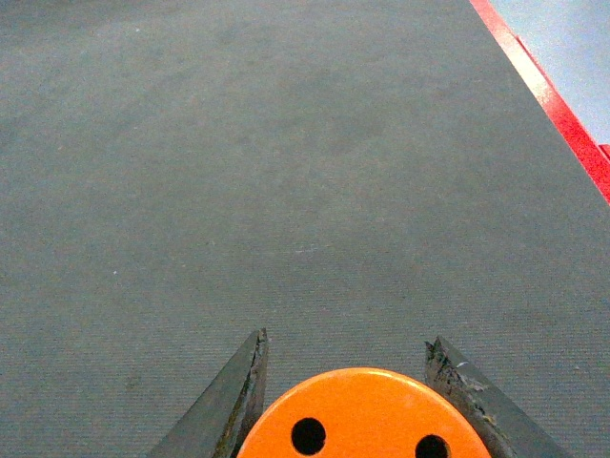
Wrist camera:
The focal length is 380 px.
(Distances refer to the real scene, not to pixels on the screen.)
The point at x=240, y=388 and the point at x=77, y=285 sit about 34 centimeters from each other.
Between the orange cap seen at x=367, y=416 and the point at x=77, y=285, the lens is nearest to the orange cap seen at x=367, y=416.
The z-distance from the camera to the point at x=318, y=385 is 7 centimeters.
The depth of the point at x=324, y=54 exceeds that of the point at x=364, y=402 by 54 centimeters.
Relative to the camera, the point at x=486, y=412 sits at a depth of 7 centimeters.
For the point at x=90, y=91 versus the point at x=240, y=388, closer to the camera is the point at x=240, y=388.
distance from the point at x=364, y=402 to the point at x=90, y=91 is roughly 72 centimeters
